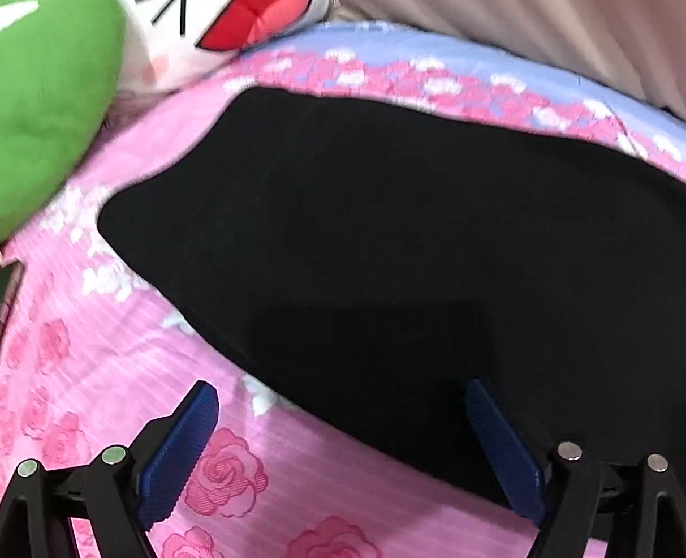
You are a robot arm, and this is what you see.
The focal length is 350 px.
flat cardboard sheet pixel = Flat cardboard sheet not visible.
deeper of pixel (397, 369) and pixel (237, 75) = Pixel (237, 75).
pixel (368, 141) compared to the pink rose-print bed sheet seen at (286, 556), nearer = The pink rose-print bed sheet seen at (286, 556).
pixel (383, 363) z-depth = 13.6 centimeters.
